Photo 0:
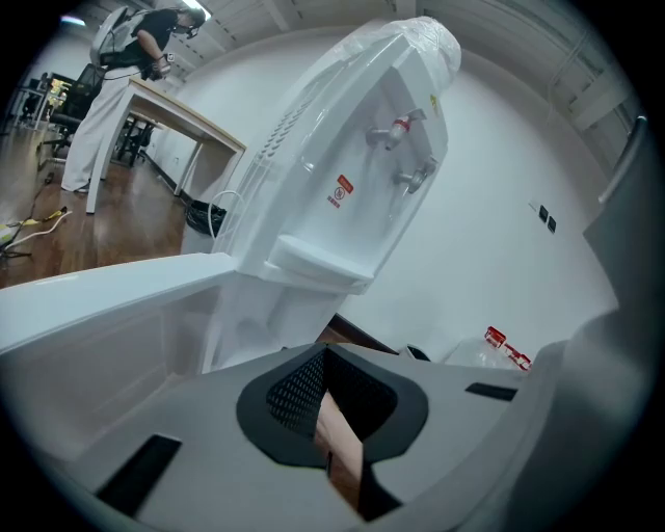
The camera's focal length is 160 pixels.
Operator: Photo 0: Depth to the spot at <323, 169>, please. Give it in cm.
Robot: 17.9 cm
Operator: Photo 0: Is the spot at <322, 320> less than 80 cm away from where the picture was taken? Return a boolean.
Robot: true
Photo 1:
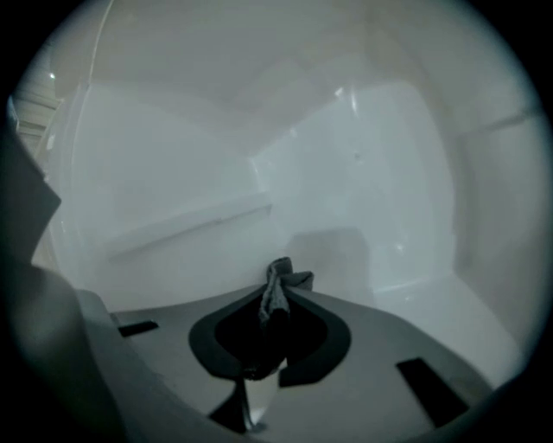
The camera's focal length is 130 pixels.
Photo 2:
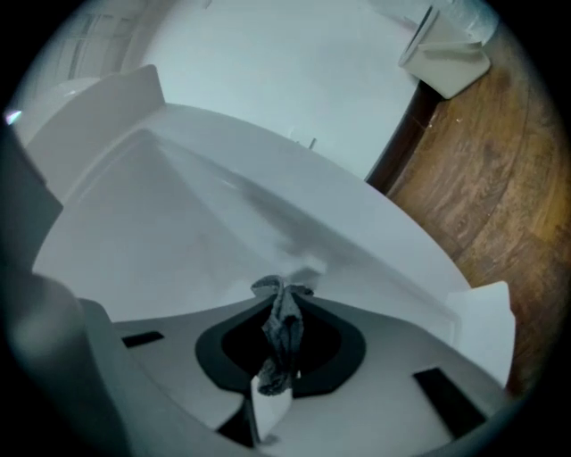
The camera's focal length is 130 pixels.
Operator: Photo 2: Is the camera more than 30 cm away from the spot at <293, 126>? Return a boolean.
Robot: true
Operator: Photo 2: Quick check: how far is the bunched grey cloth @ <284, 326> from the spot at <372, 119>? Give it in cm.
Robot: 54.3 cm
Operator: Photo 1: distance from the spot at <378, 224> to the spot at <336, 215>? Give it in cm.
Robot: 3.9 cm
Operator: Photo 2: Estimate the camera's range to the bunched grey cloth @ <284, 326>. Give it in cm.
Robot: 8.1 cm
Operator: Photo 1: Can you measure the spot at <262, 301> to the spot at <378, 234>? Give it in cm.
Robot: 11.3 cm
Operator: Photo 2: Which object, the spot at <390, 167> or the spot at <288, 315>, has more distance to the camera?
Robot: the spot at <390, 167>
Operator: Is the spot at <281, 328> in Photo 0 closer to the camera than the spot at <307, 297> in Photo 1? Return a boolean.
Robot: false
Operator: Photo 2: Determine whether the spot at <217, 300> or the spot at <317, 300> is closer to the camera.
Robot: the spot at <317, 300>
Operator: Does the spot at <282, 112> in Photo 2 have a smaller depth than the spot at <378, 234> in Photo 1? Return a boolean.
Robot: false
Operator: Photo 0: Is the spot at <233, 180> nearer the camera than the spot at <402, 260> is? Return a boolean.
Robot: false
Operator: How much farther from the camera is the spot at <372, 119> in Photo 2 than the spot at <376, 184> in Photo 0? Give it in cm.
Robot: 6.9 cm
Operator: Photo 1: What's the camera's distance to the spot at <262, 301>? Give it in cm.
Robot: 8.4 cm
